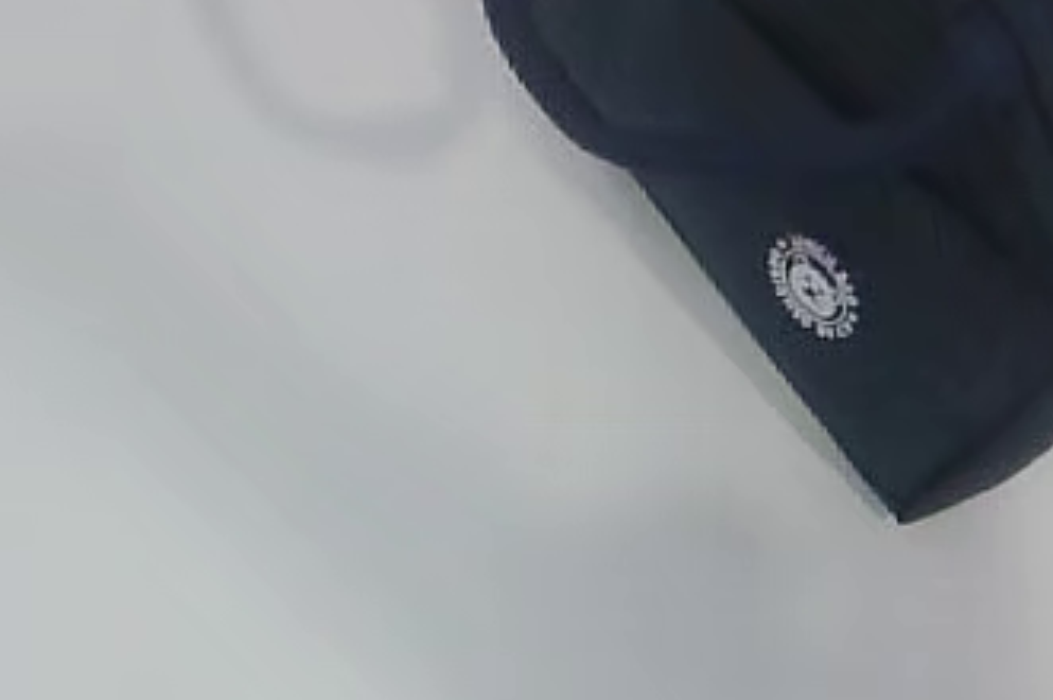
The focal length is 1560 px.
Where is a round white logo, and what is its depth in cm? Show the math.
Position in the image: (806, 275)
Endpoints: (780, 237), (845, 335)
Size in the image = sqrt((845 - 780)**2 + (335 - 237)**2) = 118 px
Physical size ~ 3.4 cm
Distance from the camera = focal length * physical size / size in the image = 1560 * 3.4 / 118 = 44.9 cm
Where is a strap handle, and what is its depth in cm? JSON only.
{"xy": [975, 71], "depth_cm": 34.4}
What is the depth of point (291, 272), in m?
0.500
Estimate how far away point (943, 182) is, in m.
0.379
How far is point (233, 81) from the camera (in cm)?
51.9
